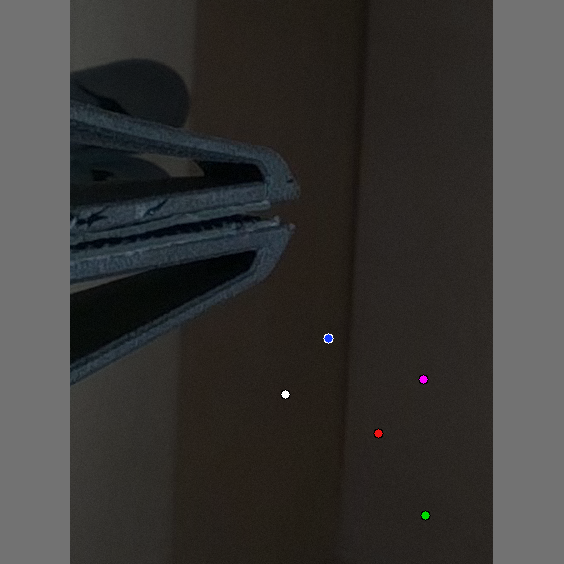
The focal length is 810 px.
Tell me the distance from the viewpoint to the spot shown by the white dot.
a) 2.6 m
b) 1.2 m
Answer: b
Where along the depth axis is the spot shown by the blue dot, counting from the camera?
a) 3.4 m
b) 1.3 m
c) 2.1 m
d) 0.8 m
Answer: b
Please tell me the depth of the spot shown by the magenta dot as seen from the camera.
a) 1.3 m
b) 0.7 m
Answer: a
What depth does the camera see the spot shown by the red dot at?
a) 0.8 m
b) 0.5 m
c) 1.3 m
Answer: c
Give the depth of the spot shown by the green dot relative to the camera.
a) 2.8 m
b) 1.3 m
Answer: b
